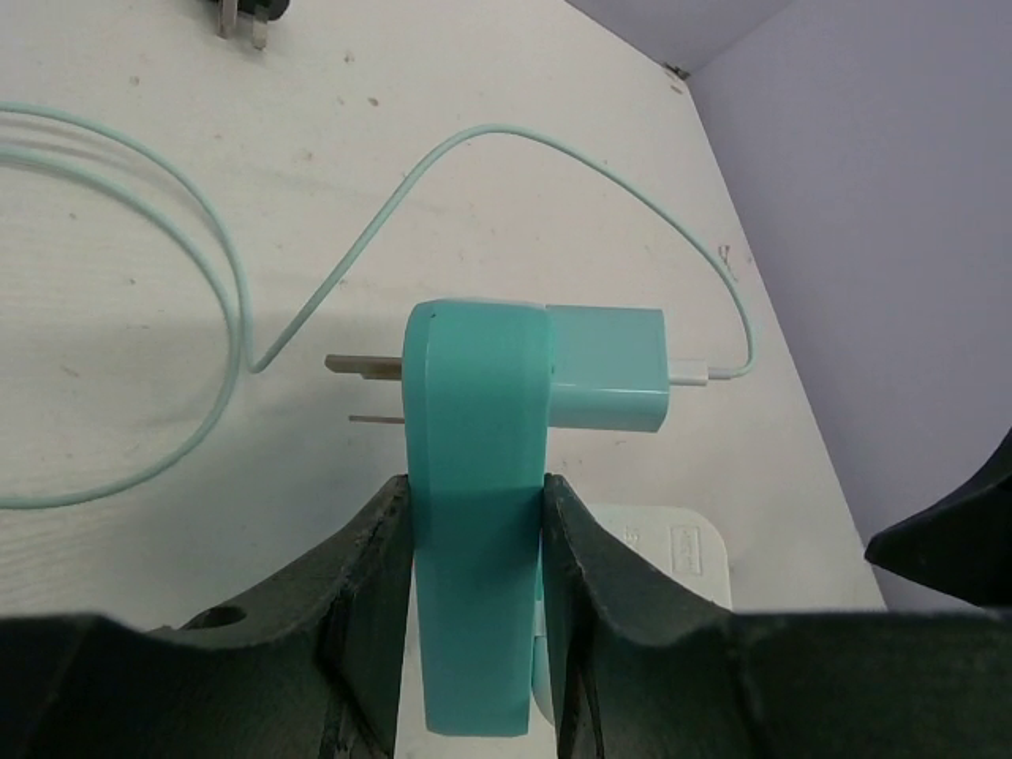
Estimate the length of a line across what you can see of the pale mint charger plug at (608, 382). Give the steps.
Physical size ≈ 3.9 cm
Edges: (607, 429), (611, 309)
Apparent size = sqrt((611 - 607)^2 + (429 - 309)^2) = 120 px
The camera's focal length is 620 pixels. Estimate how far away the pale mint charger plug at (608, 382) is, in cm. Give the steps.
Distance = focal length * physical size / apparent size = 620 * 3.9 / 120 = 20.1 cm
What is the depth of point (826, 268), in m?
0.73
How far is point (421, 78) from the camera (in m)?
0.38
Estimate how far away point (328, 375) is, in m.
0.27
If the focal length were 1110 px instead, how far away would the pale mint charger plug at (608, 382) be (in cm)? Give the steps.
Distance = focal length * physical size / apparent size = 1110 * 3.9 / 120 = 36.1 cm
